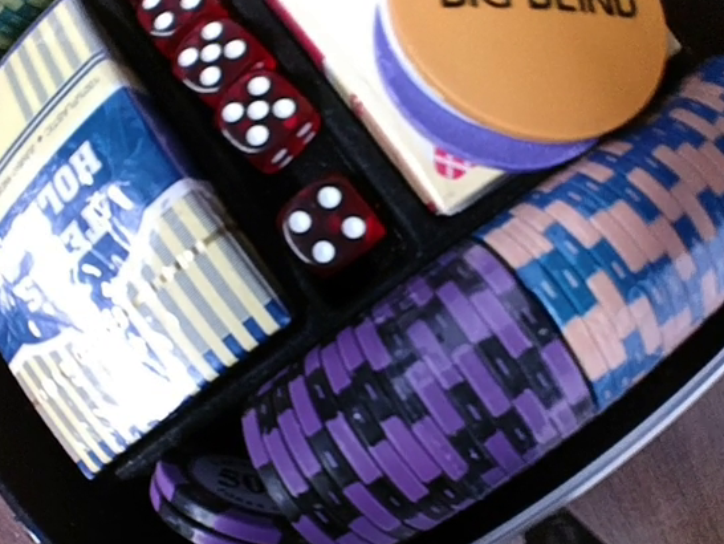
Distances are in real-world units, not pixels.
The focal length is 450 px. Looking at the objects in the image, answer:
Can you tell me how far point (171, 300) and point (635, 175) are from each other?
0.267ft

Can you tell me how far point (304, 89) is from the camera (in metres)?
0.080

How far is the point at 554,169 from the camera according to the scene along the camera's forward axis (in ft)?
0.233

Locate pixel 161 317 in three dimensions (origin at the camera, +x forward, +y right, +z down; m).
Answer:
(0.078, -0.038, 0.008)

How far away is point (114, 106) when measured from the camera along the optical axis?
74 millimetres

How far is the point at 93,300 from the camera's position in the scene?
7.8cm

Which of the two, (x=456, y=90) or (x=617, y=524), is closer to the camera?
(x=456, y=90)

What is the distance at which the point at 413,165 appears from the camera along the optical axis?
0.241 ft

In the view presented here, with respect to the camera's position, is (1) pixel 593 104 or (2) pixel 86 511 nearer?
(1) pixel 593 104

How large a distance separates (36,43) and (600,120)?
0.374ft

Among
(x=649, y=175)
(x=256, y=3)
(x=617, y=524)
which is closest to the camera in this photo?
(x=649, y=175)

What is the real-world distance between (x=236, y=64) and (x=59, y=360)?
0.071 m

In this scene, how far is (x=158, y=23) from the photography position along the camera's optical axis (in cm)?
7.6

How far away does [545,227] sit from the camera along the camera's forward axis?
2.46 inches

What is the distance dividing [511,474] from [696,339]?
4.5 centimetres

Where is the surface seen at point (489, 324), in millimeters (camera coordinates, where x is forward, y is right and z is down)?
(59, 17, 7)

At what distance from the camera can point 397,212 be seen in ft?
0.263

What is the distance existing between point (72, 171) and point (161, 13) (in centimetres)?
3.6

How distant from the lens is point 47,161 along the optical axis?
0.076m

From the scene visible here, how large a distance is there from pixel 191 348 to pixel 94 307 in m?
0.023

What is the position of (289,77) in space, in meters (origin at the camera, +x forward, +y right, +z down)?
(0.079, -0.014, -0.037)

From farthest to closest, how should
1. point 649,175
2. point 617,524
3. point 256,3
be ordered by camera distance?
point 617,524, point 256,3, point 649,175

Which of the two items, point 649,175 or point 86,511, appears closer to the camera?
point 649,175
